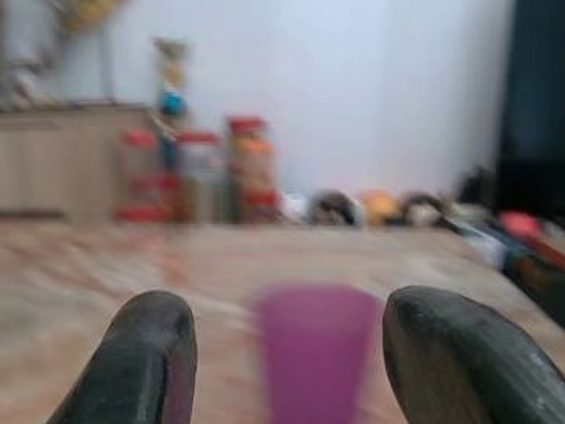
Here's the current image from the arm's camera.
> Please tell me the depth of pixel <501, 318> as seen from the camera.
The depth is 8.2 centimetres.
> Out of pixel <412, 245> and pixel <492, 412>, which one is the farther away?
Pixel <412, 245> is more distant.
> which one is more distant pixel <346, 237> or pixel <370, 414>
Looks like pixel <346, 237>.
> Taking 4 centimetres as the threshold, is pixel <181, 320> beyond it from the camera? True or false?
true
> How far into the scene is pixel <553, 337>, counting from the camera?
About 50.6 centimetres from the camera.
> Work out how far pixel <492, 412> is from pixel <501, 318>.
Looks like 1.7 centimetres.
